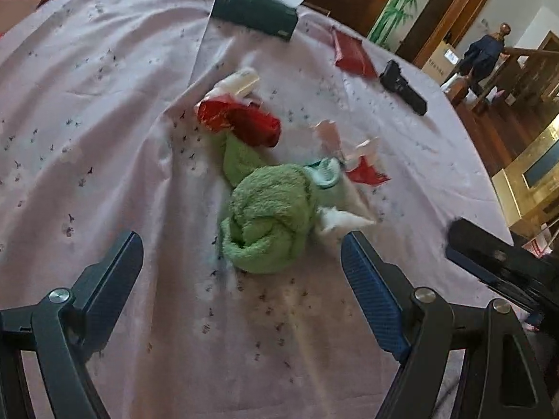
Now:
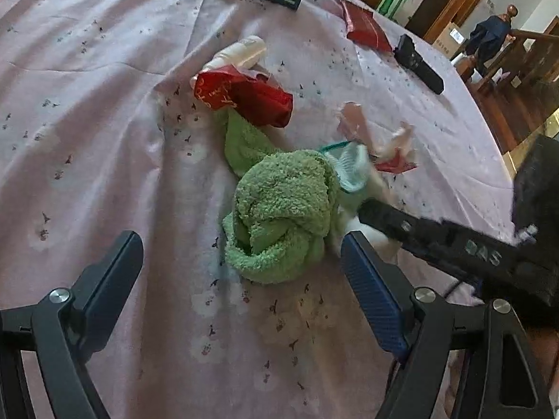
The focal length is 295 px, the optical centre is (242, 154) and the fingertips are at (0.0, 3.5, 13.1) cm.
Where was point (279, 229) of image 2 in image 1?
[266, 226]
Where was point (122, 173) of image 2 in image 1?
[138, 181]
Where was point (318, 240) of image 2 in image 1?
[300, 237]
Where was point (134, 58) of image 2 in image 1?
[145, 85]
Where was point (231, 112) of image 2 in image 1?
[228, 134]
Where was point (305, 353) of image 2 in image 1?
[289, 335]
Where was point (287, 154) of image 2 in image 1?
[274, 167]
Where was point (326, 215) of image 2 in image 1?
[304, 215]
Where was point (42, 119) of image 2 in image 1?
[66, 135]
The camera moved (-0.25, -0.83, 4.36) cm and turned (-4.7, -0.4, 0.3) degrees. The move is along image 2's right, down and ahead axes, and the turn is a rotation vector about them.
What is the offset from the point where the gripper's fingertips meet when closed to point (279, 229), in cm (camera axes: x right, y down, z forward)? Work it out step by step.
Match in image 1: (266, 226)
Lens distortion: small
Without the rotation = (266, 226) rotated by (4.7, 0.4, -0.3) degrees = (268, 201)
Parallax in y = 201 - 229 = -28 px
Pixels from centre = 201 - 154 = 47 px
Depth = (focal length · move down - pixels from centre · move ahead) / parallax = (295 · (-0.83) - 47 · 4.36) / (-28) = (-244.85 - 204.92) / (-28) = -449.77 / (-28) = 16.1 cm
Right of the camera = (x - centre x) · depth / focal length = (279 - 242) · 16.1 / 295 = 2.0 cm
Down from the camera = (y - centre y) · depth / focal length = (229 - 154) · 16.1 / 295 = 4.1 cm
Offset = (right, down, depth) - fingertips = (2.0, 4.1, 16.1) - (0.0, 3.5, 13.1) = (2.0, 0.6, 3.0) cm
Is that point where the fingertips would close? no
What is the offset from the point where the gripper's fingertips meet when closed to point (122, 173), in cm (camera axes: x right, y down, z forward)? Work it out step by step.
Match in image 1: (138, 181)
Lens distortion: small
Without the rotation = (138, 181) rotated by (4.7, 0.4, -0.3) degrees = (141, 157)
Parallax in x = 141 - 122 = 19 px
Pixels from centre = 141 - 242 = -101 px
Depth = (focal length · move right - pixels from centre · move ahead) / parallax = (295 · (-0.25) - (-101) · 4.36) / 19 = (-73.75 - (-440.36)) / 19 = 366.61 / 19 = 19.3 cm
Right of the camera ≈ -8.4 cm
Down from the camera ≈ 1.3 cm
Offset = (right, down, depth) - fingertips = (-8.4, 1.3, 19.3) - (0.0, 3.5, 13.1) = (-8.4, -2.2, 6.2) cm
Is that point where the fingertips would close? no
